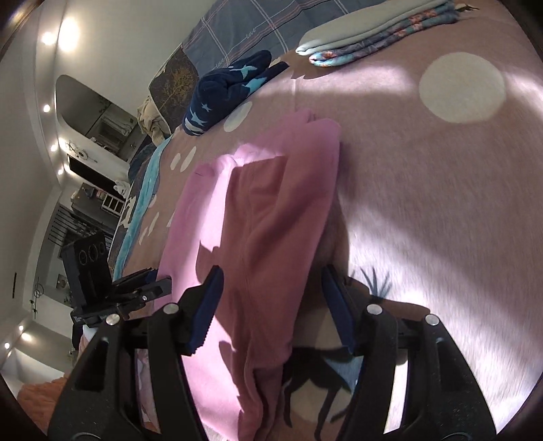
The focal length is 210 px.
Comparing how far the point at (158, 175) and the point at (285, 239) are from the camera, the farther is the point at (158, 175).
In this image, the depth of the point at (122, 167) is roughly 2.537 metres.
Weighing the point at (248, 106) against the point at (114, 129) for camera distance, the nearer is the point at (248, 106).
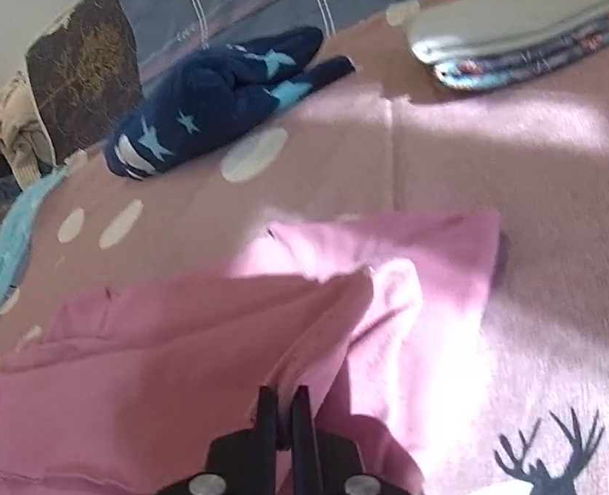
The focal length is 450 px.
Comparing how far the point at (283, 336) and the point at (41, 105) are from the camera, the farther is the point at (41, 105).
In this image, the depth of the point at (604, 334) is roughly 0.129 metres.
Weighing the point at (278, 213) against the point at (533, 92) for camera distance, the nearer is the point at (533, 92).
